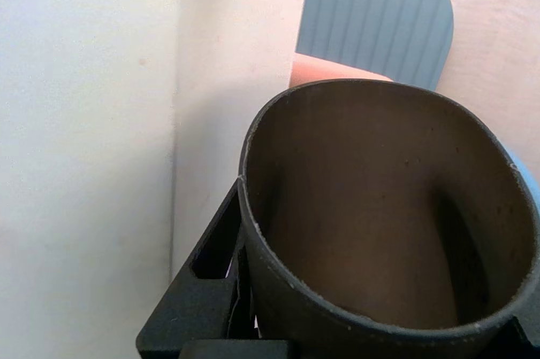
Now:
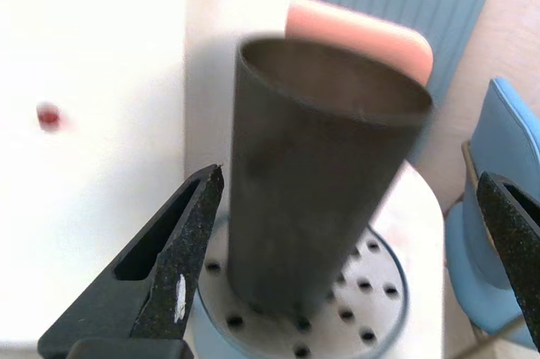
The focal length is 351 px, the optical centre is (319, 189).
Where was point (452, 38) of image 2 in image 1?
[422, 82]
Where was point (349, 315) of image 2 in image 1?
out of view
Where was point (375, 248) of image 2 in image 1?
hidden
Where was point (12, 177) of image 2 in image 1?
out of view
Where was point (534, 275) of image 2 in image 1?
on the gripper
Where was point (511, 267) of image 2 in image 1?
on the gripper
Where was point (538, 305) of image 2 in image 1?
on the gripper
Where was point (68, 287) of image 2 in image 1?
out of view
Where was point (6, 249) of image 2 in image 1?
out of view
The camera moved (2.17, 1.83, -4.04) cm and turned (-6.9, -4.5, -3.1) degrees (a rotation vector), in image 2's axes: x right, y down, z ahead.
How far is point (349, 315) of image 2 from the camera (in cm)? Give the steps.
Match in image 1: out of view, so can't triangulate
Depth by eye: about 20.2 cm
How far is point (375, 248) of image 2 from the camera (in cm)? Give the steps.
Match in image 1: hidden, so can't triangulate
Depth by eye: about 25.1 cm
